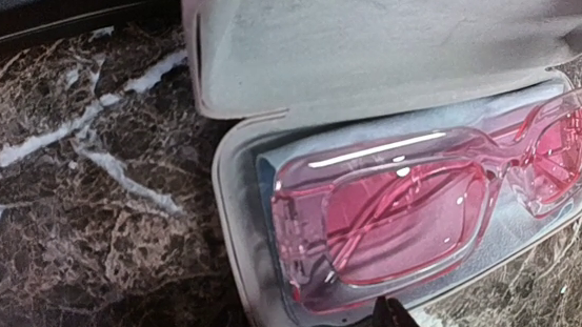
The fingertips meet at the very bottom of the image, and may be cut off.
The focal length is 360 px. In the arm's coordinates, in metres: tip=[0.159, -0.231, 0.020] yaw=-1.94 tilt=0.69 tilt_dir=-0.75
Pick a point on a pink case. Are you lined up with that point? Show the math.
Pink case: pixel (234, 261)
Spot straight below the gripper: (312, 316)
Offset right in the picture ≈ -0.022 m
Offset up in the picture ≈ 0.017 m
Picture right, in the arm's axes = (cos(yaw), sin(yaw)) = (cos(-1.94), sin(-1.94)) = (-0.361, -0.933)
Picture up, in the arm's axes = (-sin(yaw), cos(yaw)) = (0.933, -0.361)
Move = offset right × picture right + offset up × picture up = -0.022 × (-0.361, -0.933) + 0.017 × (0.933, -0.361) = (0.024, 0.014) m
Goal = tip + move = (0.159, -0.231) + (0.024, 0.014) = (0.183, -0.217) m
Length of the move = √(0.024² + 0.014²) = 0.028 m
Lined up (within 0.02 m)? 0.028 ≥ 0.02, so no
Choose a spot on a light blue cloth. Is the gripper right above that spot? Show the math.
Light blue cloth: pixel (262, 171)
Spot straight below the gripper: (312, 316)
Offset right in the picture ≈ -0.015 m
Offset up in the picture ≈ 0.041 m
Picture right, in the arm's axes = (cos(yaw), sin(yaw)) = (cos(-1.94), sin(-1.94)) = (-0.361, -0.933)
Picture up, in the arm's axes = (-sin(yaw), cos(yaw)) = (0.933, -0.361)
Move = offset right × picture right + offset up × picture up = -0.015 × (-0.361, -0.933) + 0.041 × (0.933, -0.361) = (0.044, -0.001) m
Goal = tip + move = (0.159, -0.231) + (0.044, -0.001) = (0.203, -0.232) m
Length of the move = √(0.044² + (-0.001)²) = 0.044 m
Lined up (within 0.02 m)? 0.044 ≥ 0.02, so no
